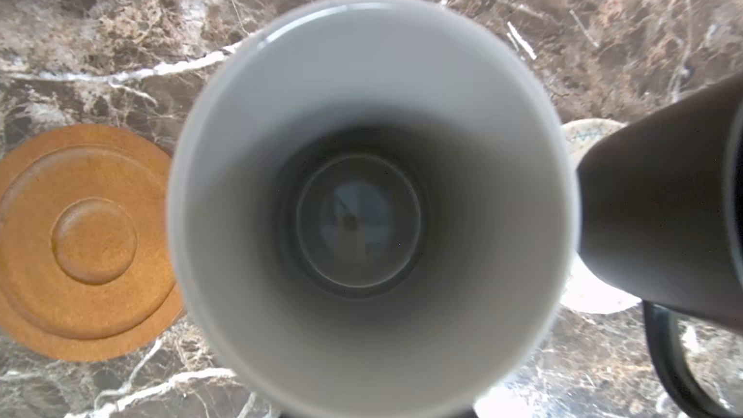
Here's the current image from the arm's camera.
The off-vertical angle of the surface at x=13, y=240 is 86 deg.
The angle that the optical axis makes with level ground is 85 deg.
